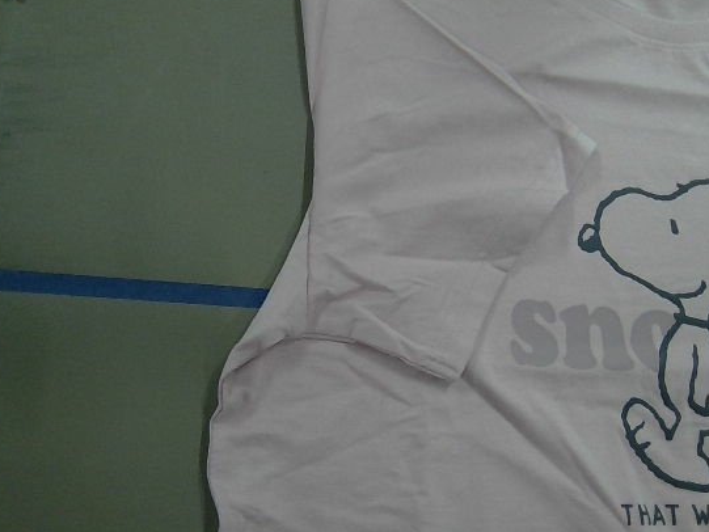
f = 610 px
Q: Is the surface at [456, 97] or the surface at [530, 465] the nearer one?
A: the surface at [530, 465]
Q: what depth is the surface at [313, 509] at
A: 27.4 cm
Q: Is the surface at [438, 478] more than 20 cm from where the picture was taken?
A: yes
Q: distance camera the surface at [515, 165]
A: 34.3 cm
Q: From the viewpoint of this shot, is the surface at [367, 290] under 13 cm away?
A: no
